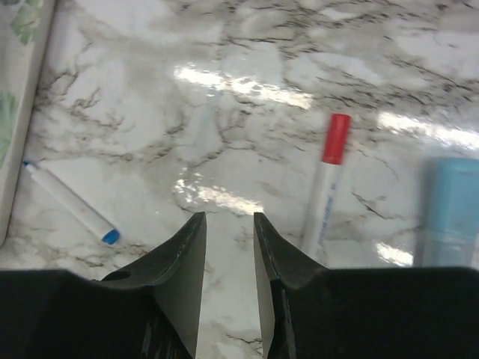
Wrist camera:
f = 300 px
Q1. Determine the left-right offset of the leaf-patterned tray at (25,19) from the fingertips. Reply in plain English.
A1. The left/right gap between the gripper fingers and the leaf-patterned tray measures 16.6 centimetres left.

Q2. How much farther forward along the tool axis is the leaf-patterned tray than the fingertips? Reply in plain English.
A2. Projected onto the approach axis, the distance from the fingertips to the leaf-patterned tray comes to 17.1 centimetres.

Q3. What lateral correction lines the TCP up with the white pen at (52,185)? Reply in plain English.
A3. The TCP must translate sideways to align with the white pen at (52,185), by 16.0 centimetres left.

